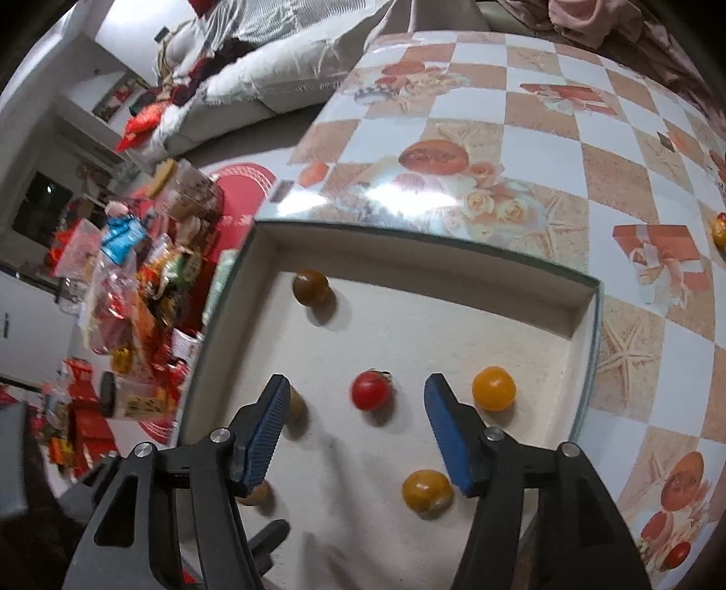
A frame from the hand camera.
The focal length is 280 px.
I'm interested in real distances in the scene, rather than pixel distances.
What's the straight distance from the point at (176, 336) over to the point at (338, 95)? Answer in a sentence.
Measured point to point, the point at (176, 336) and the point at (338, 95) are 47.6 cm apart.

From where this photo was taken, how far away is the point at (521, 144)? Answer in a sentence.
The point at (521, 144) appears at a camera distance of 15.3 cm.

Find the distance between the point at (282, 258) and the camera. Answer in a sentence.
The photo places the point at (282, 258) at a depth of 20.0 cm.

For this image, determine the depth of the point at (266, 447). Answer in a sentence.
Seen from the camera, the point at (266, 447) lies at a depth of 8.1 cm.

